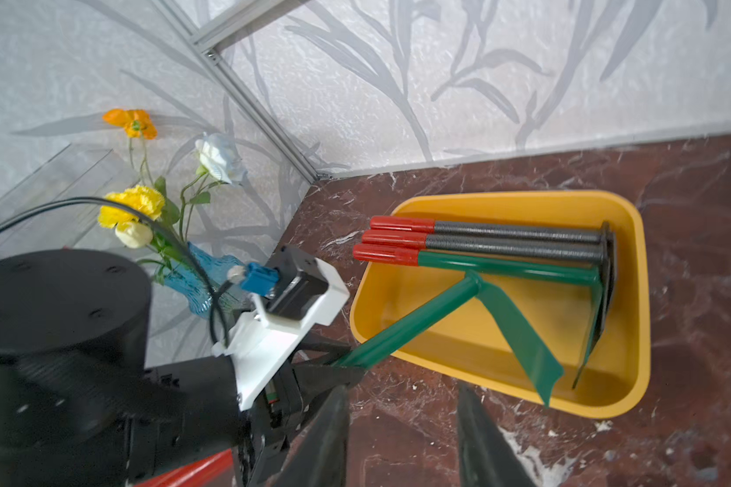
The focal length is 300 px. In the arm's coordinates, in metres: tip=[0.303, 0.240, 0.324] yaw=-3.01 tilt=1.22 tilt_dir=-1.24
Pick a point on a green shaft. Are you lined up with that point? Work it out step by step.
Green shaft: at (510, 268)
Where the gripper would land if it went straight down: (544, 471)
Offset right in the picture ≈ 0.022 m (as if seen from straight overhead; perspective puts the point's pixel left of the landing spot)
Offset up in the picture ≈ 0.200 m
Picture right, in the arm's axes = (cos(yaw), sin(yaw)) = (cos(-3.01), sin(-3.01)) = (-0.991, -0.131)
Picture up, in the arm's axes = (-sin(yaw), cos(yaw)) = (0.131, -0.991)
Move = offset right × picture right + offset up × picture up = 0.022 × (-0.991, -0.131) + 0.200 × (0.131, -0.991) = (0.004, -0.201) m
Goal = tip + move = (0.303, 0.240) + (0.004, -0.201) = (0.307, 0.039) m
Distance to move = √(0.004² + (-0.201)²) = 0.201 m
Lined up (within 0.02 m)? 0.201 ≥ 0.02, so no
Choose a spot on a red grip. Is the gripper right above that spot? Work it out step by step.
Red grip: at (367, 252)
Where the gripper would land if it went straight down: (544, 471)
Offset right in the picture ≈ -0.176 m
Offset up in the picture ≈ 0.256 m
Picture right, in the arm's axes = (cos(yaw), sin(yaw)) = (cos(-3.01), sin(-3.01)) = (-0.991, -0.131)
Picture up, in the arm's axes = (-sin(yaw), cos(yaw)) = (0.131, -0.991)
Move = offset right × picture right + offset up × picture up = -0.176 × (-0.991, -0.131) + 0.256 × (0.131, -0.991) = (0.208, -0.231) m
Goal = tip + move = (0.303, 0.240) + (0.208, -0.231) = (0.511, 0.009) m
Distance to move = √(0.208² + (-0.231)²) = 0.311 m
Lined up (within 0.02 m)? 0.311 ≥ 0.02, so no
